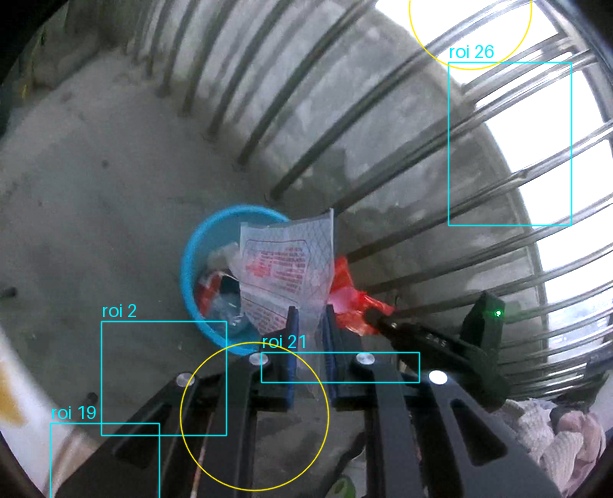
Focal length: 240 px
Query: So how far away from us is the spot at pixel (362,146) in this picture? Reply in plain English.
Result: The camera's distance to the spot at pixel (362,146) comes out to 21.8 inches.
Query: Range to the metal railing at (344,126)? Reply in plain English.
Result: The metal railing at (344,126) is at a depth of 18.2 inches.
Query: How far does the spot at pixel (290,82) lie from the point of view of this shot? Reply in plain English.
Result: The spot at pixel (290,82) sits 17.0 inches from the camera.
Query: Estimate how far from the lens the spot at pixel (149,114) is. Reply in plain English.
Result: The spot at pixel (149,114) is at a depth of 20.3 inches.
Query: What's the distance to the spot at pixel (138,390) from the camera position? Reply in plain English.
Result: Relative to the camera, the spot at pixel (138,390) sits at a depth of 14.2 inches.
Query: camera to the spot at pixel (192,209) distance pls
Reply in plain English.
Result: Looking through the camera, the spot at pixel (192,209) is about 21.5 inches away.
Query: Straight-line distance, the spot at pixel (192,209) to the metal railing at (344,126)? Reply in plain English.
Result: distance from the spot at pixel (192,209) to the metal railing at (344,126) is roughly 16.6 inches
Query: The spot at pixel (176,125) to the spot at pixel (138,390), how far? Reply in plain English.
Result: The direct distance between the spot at pixel (176,125) and the spot at pixel (138,390) works out to 29.0 inches.
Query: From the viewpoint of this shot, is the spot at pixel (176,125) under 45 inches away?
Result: yes
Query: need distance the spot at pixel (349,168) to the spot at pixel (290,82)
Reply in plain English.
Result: The spot at pixel (290,82) lies at a distance from the spot at pixel (349,168) of about 11.4 inches.
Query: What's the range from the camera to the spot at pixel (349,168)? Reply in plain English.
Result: The spot at pixel (349,168) has a depth from the camera of 24.4 inches.
